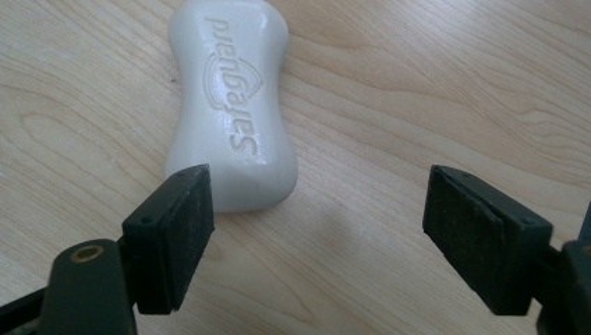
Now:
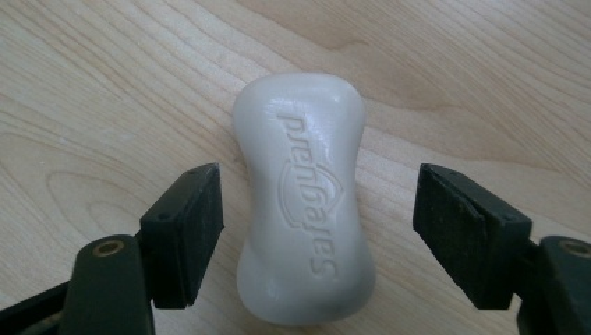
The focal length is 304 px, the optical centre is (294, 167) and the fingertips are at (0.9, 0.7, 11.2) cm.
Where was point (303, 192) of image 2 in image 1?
[225, 80]
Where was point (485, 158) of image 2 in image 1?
[401, 90]
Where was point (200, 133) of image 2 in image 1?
[139, 56]
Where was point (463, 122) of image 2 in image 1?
[380, 59]
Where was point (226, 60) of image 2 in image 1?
out of view
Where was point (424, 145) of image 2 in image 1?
[347, 77]
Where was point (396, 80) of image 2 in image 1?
[322, 22]
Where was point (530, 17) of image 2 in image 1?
out of view
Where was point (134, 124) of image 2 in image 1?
[75, 46]
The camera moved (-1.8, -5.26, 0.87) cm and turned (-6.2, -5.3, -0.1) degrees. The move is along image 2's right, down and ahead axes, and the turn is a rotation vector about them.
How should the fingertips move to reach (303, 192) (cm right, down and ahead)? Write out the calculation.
Same point in image 1: (225, 80)
Lens distortion: small
Corrected for the turn = (225, 80) rotated by (6.2, 5.3, 0.1) degrees = (252, 45)
Parallax in y = 45 - 192 = -147 px
Pixels from centre = 45 - 167 = -122 px
Depth = (focal length · move down - pixels from centre · move ahead) / parallax = (304 · (-5.26) - (-122) · 0.87) / (-147) = (-1599.04 - (-106.14)) / (-147) = -1492.9 / (-147) = 10.2 cm
Right of the camera = (x - centre x) · depth / focal length = (303 - 294) · 10.2 / 304 = 0.3 cm
Down from the camera = (y - centre y) · depth / focal length = (192 - 167) · 10.2 / 304 = 0.8 cm
Offset = (right, down, depth) - fingertips = (0.3, 0.8, 10.2) - (0.9, 0.7, 11.2) = (-0.6, 0.1, -1.0) cm
Between the fingers? yes
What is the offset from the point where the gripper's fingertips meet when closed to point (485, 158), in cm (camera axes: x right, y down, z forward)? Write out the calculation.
Same point in image 1: (401, 90)
Lens distortion: small
Corrected for the turn = (401, 90) rotated by (6.2, 5.3, 0.1) degrees = (438, 50)
Parallax in y = 50 - 158 = -108 px
Pixels from centre = 50 - 167 = -117 px
Depth = (focal length · move down - pixels from centre · move ahead) / parallax = (304 · (-5.26) - (-117) · 0.87) / (-108) = (-1599.04 - (-101.79)) / (-108) = -1497.25 / (-108) = 13.9 cm
Right of the camera = (x - centre x) · depth / focal length = (485 - 294) · 13.9 / 304 = 8.7 cm
Down from the camera = (y - centre y) · depth / focal length = (158 - 167) · 13.9 / 304 = -0.4 cm
Offset = (right, down, depth) - fingertips = (8.7, -0.4, 13.9) - (0.9, 0.7, 11.2) = (7.8, -1.1, 2.7) cm
Between the fingers? no
